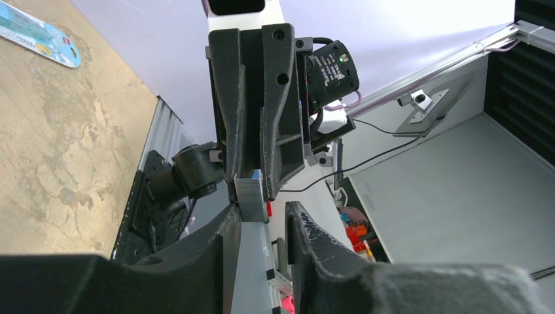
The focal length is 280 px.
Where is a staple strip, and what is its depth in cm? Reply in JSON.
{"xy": [251, 198], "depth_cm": 13.5}
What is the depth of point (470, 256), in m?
2.566
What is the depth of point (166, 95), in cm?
72.3
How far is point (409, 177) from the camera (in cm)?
315.9
